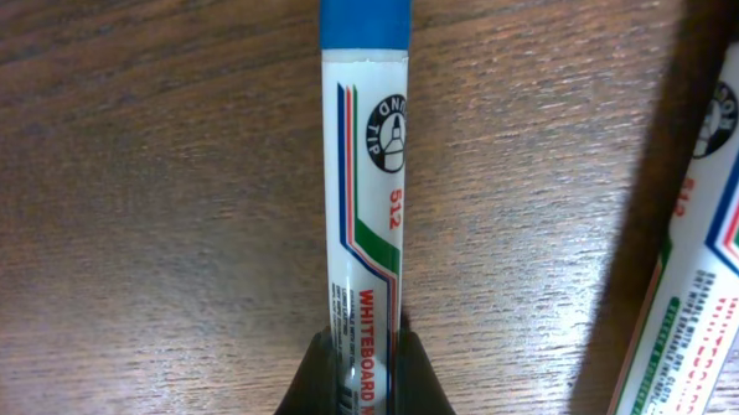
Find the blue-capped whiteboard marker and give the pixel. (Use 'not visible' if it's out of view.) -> (362, 206)
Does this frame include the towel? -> No
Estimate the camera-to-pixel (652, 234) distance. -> 0.084 m.
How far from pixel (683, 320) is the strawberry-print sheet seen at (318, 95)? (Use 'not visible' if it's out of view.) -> not visible
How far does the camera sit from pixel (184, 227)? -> About 0.095 m.
